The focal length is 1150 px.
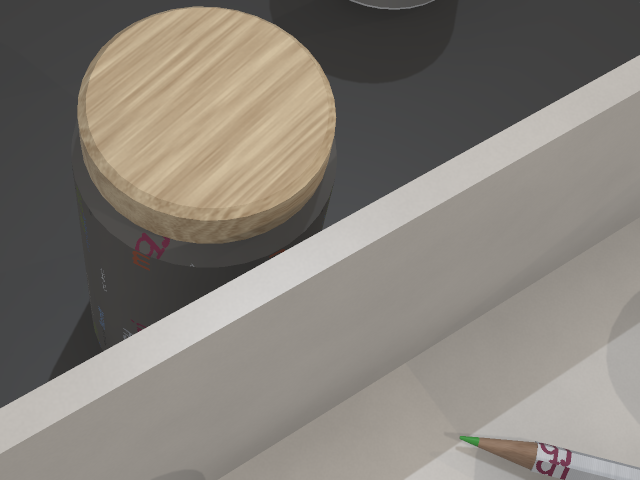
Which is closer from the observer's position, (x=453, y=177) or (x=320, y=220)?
(x=453, y=177)

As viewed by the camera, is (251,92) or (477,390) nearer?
(251,92)

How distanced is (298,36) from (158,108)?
0.559ft

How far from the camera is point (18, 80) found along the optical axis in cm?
40.3

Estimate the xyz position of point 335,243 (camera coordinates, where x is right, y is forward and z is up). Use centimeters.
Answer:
(0.3, 25.0, -0.1)

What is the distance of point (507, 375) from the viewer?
1.210 ft

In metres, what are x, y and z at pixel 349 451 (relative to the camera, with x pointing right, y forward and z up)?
(0.009, 0.351, -0.064)

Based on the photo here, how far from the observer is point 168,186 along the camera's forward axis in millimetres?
256

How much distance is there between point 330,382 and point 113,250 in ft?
0.271

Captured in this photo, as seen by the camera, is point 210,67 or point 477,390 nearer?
point 210,67

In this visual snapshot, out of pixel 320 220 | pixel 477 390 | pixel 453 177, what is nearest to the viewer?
pixel 453 177

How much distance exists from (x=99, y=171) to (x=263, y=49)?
50mm

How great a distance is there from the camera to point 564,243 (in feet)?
1.199

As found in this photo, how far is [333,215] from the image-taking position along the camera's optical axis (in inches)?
15.45

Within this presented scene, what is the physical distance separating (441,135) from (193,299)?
15.8cm

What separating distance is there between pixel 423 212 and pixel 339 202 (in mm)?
140

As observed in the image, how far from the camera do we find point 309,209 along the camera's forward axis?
0.278 m

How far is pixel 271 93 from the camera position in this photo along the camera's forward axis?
27.1 cm

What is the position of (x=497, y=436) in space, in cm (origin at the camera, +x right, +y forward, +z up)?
(5.5, 35.9, -6.1)

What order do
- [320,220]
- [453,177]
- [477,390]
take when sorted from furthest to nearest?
1. [477,390]
2. [320,220]
3. [453,177]

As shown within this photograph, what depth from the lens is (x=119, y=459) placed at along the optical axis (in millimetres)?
268

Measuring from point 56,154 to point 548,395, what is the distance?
0.181m

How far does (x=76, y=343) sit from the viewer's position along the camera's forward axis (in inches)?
14.17
